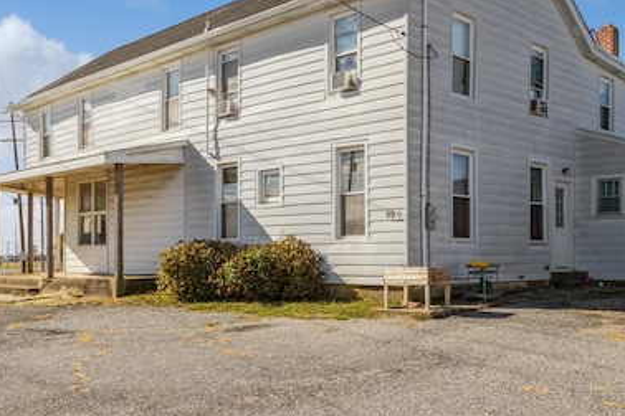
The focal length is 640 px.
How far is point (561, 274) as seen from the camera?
15594 mm

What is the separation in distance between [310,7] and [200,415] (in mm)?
10357

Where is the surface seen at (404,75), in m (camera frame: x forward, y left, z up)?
(12.26, -1.76, 2.54)

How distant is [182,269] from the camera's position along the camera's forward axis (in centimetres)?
1386

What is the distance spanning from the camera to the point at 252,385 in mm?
6081

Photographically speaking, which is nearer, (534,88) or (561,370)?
(561,370)

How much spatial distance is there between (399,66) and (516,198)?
4465 millimetres

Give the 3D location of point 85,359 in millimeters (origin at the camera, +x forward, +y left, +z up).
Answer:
(7702, 2713, -1811)

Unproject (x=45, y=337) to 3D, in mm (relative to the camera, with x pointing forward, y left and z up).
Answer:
(9667, 3986, -1944)

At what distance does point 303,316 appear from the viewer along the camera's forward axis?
10936mm

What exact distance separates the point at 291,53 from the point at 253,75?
4.14 feet

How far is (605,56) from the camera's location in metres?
17.7

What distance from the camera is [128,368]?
23.1ft

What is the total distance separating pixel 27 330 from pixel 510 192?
10147 millimetres

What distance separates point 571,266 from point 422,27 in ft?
25.4

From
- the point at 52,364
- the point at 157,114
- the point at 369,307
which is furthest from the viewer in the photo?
the point at 157,114

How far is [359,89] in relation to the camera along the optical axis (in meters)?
13.0

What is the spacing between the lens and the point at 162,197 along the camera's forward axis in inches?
682

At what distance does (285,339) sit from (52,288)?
10.6 metres

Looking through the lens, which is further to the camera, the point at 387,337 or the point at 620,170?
the point at 620,170

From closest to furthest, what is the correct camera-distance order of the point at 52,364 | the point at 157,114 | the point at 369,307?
the point at 52,364, the point at 369,307, the point at 157,114

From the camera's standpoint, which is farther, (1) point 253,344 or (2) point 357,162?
(2) point 357,162

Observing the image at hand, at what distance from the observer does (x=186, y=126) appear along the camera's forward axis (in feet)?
55.1
